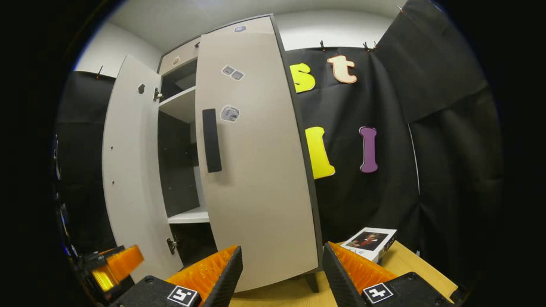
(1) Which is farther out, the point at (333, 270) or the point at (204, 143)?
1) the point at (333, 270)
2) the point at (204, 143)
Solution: 2)
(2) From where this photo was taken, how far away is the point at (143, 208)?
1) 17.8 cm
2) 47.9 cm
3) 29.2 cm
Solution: 2)
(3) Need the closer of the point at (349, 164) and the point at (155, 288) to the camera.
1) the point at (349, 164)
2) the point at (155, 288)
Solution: 2)
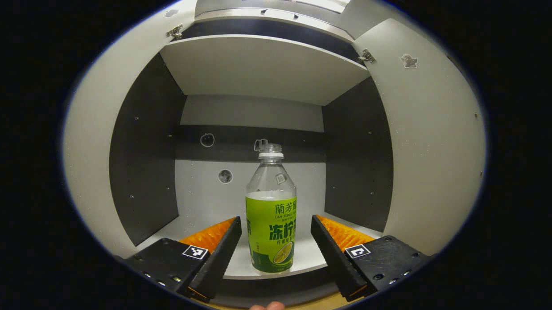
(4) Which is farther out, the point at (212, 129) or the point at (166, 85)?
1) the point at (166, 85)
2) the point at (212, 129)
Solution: 2)
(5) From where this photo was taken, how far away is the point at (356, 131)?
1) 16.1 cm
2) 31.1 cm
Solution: 2)
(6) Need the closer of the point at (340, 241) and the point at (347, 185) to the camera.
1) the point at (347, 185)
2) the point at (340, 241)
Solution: 2)
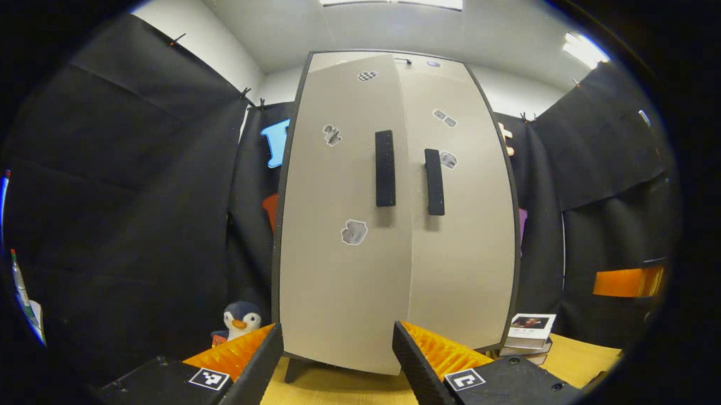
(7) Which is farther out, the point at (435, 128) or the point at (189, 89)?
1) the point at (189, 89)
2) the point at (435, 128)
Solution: 1)
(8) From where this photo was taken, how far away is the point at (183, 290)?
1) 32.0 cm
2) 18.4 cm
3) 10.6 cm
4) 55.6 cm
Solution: 4)
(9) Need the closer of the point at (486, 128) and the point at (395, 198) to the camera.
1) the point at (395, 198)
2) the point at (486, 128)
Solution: 1)
